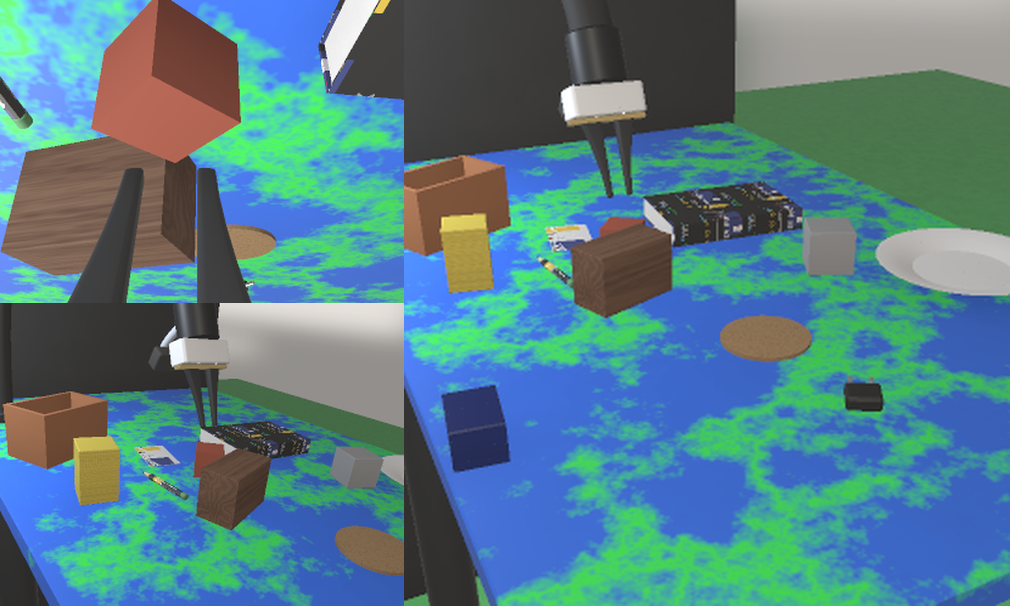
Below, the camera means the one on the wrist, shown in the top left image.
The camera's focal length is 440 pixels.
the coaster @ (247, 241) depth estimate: 42 cm
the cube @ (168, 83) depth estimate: 16 cm
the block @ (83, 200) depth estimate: 25 cm
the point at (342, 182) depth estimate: 32 cm
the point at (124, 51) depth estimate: 19 cm
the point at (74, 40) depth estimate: 20 cm
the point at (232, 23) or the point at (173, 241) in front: the point at (232, 23)
